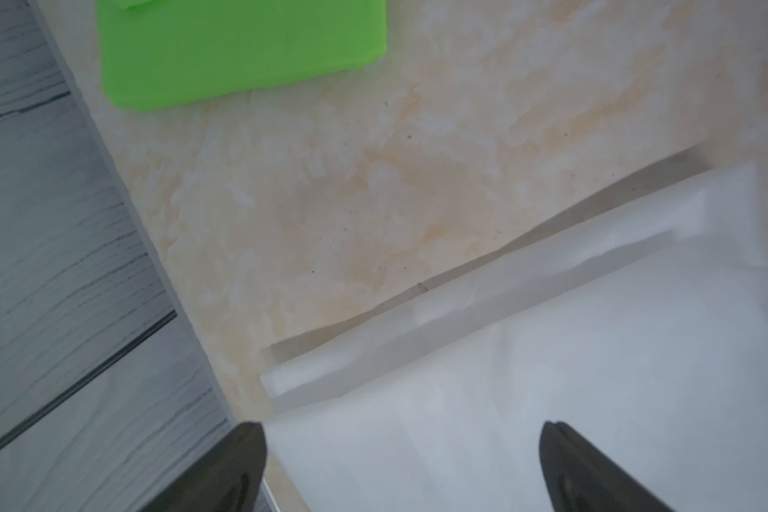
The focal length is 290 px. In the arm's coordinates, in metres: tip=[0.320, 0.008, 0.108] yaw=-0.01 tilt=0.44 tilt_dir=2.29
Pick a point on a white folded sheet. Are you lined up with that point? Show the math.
White folded sheet: at (555, 372)
Going straight down, the gripper lands at: (435, 325)
Error right in the picture ≈ 0.065 m
Error up in the picture ≈ -0.013 m
Picture right, in the arm's axes = (cos(yaw), sin(yaw)) = (cos(-0.01), sin(-0.01)) = (1.000, -0.010)
Picture up, in the arm's axes = (-sin(yaw), cos(yaw)) = (0.010, 1.000)
Move = error right × picture right + error up × picture up = 0.065 × (1.000, -0.010) + (-0.013) × (0.010, 1.000) = (0.065, -0.014) m
Target = tip + move = (0.320, 0.008) + (0.065, -0.014) = (0.385, -0.006) m
Length of the move = √(0.065² + (-0.014)²) = 0.066 m
Lined up (within 0.02 m)? 0.066 ≥ 0.02, so no
